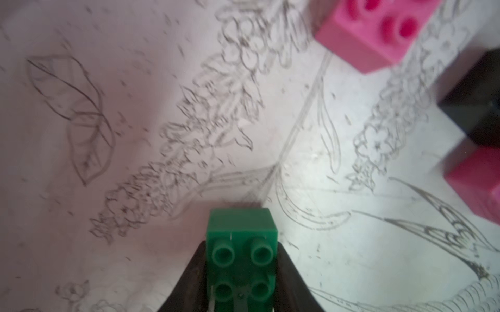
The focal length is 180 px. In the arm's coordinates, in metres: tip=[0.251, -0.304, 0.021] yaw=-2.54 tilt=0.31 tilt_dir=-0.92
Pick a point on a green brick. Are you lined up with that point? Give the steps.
Green brick: at (242, 232)
Where the gripper would land: (242, 251)
Offset right in the image ~ -0.001 m
Offset up in the image ~ 0.022 m
Image right, in the arm's axes = (cos(yaw), sin(yaw)) = (cos(-2.54), sin(-2.54)) = (-0.824, -0.566)
Image up, in the arm's axes = (-sin(yaw), cos(yaw)) = (0.566, -0.824)
Move = offset right * image right + offset up * image up = -0.001 * (-0.824, -0.566) + 0.022 * (0.566, -0.824) = (0.013, -0.018) m
Target = tip + move = (0.251, -0.304) + (0.013, -0.018) = (0.264, -0.322) m
Distance to move = sqrt(0.013**2 + (-0.018)**2) = 0.022 m
Lined up (within 0.02 m)? 0.022 >= 0.02, so no
